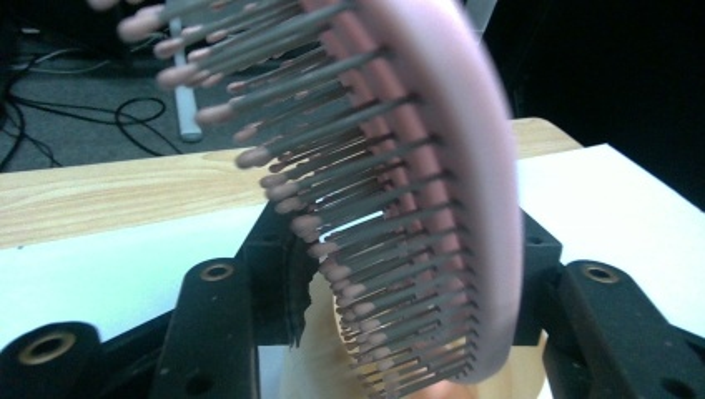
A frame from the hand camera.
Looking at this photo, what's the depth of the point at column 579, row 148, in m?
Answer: 0.440 meters
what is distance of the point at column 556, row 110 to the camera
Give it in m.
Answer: 1.063 meters
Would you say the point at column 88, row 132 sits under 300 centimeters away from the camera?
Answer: yes
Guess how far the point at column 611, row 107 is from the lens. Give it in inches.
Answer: 34.9 inches
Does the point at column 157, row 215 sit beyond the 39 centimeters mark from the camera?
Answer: no
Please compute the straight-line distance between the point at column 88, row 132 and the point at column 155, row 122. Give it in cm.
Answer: 20.2 centimeters
